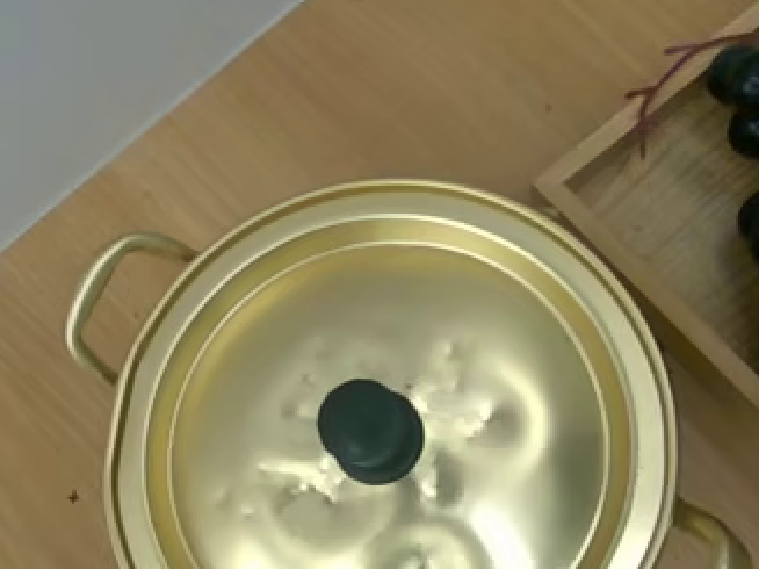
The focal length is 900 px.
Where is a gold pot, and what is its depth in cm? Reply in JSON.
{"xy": [319, 528], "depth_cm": 26.5}
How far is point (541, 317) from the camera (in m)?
0.27
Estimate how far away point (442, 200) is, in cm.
28.4
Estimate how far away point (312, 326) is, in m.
0.28
